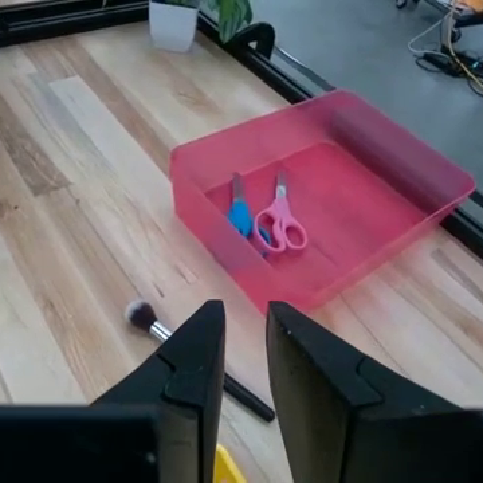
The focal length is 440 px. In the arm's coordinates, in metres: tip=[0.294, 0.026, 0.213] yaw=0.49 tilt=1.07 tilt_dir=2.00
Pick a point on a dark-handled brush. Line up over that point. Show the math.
Dark-handled brush: pixel (141, 315)
Spot straight below the gripper: below the image
Error right in the image ≈ -0.041 m
Error up in the image ≈ 0.126 m
Image right, in the arm's axes = (cos(yaw), sin(yaw)) = (cos(0.49), sin(0.49)) = (0.882, 0.471)
Image up, in the arm's axes = (-sin(yaw), cos(yaw)) = (-0.471, 0.882)
Move = error right × image right + error up × image up = -0.041 × (0.882, 0.471) + 0.126 × (-0.471, 0.882) = (-0.096, 0.092) m
New position = tip + move = (0.294, 0.026) + (-0.096, 0.092) = (0.198, 0.118) m
Distance to move = √((-0.096)² + 0.092²) = 0.133 m
Lined up to begin with (within 0.02 m)? 0.133 ≥ 0.02, so no
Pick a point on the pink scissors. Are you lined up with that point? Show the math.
Pink scissors: pixel (275, 216)
Spot straight below the gripper: below the image
Error right in the image ≈ 0.081 m
Error up in the image ≈ 0.250 m
Image right, in the arm's axes = (cos(yaw), sin(yaw)) = (cos(0.49), sin(0.49)) = (0.882, 0.471)
Image up, in the arm's axes = (-sin(yaw), cos(yaw)) = (-0.471, 0.882)
Move = error right × image right + error up × image up = 0.081 × (0.882, 0.471) + 0.250 × (-0.471, 0.882) = (-0.046, 0.259) m
New position = tip + move = (0.294, 0.026) + (-0.046, 0.259) = (0.248, 0.285) m
Distance to move = √((-0.046)² + 0.259²) = 0.263 m
Lined up (within 0.02 m)? 0.263 ≥ 0.02, so no
